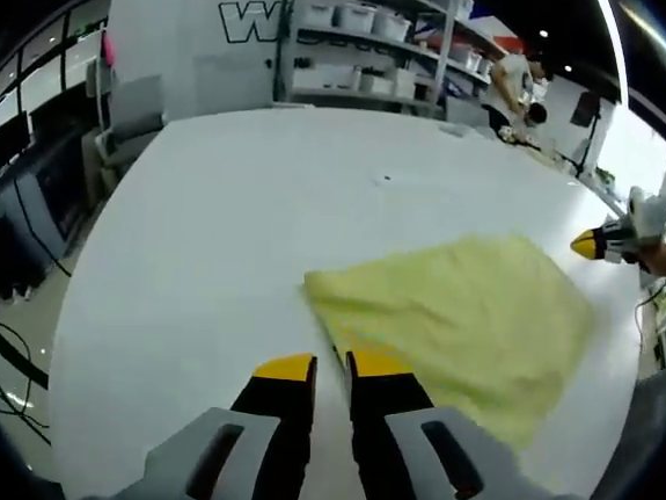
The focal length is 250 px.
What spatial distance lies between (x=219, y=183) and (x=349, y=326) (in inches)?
11.44

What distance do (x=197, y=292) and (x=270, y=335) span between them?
0.082m

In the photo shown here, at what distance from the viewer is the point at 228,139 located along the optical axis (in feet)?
1.610

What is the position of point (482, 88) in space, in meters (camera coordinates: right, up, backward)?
(2.291, 2.427, -2.635)

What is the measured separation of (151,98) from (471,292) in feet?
7.386

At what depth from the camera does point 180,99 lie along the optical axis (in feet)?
4.859

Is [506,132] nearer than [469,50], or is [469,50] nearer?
[506,132]

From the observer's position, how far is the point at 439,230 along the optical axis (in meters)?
0.313

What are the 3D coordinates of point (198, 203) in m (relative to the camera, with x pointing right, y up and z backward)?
(-0.185, 0.062, -0.299)

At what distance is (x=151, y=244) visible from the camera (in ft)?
0.764

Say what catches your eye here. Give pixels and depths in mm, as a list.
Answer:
- white table (225, 229): 267 mm

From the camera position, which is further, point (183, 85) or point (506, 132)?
point (183, 85)

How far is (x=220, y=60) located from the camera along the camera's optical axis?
90.2 centimetres

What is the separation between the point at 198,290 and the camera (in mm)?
201

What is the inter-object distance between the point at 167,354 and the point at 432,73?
3.485m

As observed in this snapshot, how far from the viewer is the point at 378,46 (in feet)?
6.438

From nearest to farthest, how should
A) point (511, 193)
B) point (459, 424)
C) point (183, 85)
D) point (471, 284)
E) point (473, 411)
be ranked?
point (459, 424)
point (473, 411)
point (471, 284)
point (511, 193)
point (183, 85)

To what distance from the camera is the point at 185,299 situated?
0.192m
